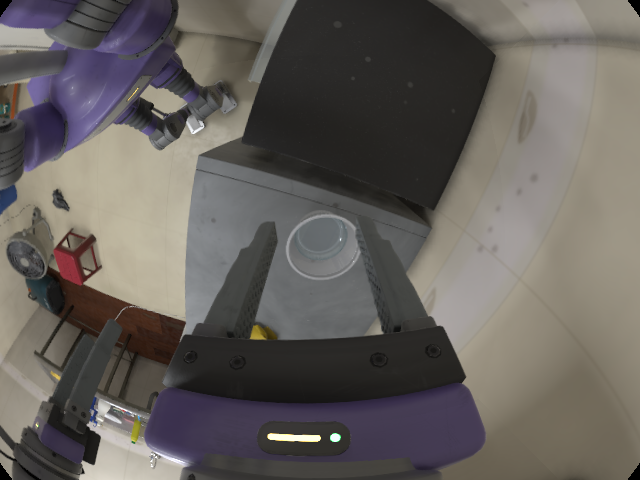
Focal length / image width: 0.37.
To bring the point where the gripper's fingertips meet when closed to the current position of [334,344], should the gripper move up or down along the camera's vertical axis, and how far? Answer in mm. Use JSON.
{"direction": "down", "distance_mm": 36}

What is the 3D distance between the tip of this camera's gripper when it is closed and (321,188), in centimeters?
22.0

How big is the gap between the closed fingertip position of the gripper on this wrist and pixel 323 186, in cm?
23.9

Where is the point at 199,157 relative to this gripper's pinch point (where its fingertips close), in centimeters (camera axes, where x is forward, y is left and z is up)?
(15.1, 18.5, 12.1)

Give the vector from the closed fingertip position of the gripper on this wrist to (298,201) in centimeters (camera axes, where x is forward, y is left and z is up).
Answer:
(21.1, 3.2, 5.5)

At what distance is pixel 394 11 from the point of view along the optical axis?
24.6cm

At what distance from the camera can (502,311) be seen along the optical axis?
0.247m

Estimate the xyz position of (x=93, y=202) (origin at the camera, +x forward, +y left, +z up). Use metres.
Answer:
(1.078, 1.574, 0.261)

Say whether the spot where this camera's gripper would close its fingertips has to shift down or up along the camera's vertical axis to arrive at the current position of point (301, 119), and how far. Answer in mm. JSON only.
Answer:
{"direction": "up", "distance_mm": 180}

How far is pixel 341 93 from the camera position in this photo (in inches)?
12.55

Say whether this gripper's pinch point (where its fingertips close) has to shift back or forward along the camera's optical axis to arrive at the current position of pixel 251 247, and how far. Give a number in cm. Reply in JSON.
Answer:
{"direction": "back", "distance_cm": 3.8}

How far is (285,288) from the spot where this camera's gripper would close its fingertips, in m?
0.321

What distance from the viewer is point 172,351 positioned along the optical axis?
1864mm

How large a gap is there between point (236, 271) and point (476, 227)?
0.375 metres

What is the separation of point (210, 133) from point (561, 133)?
1.336 metres

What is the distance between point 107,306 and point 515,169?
2.718 meters

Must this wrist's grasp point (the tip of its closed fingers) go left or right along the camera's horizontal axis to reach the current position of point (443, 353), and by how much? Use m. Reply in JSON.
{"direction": "right", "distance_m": 0.036}

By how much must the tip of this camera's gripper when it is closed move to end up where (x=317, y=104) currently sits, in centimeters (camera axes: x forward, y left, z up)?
(15.6, 0.1, 20.3)

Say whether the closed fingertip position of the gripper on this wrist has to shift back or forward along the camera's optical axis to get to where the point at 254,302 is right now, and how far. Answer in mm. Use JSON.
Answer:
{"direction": "back", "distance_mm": 63}

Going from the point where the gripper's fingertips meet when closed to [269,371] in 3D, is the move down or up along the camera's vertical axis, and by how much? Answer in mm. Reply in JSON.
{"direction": "down", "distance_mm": 41}
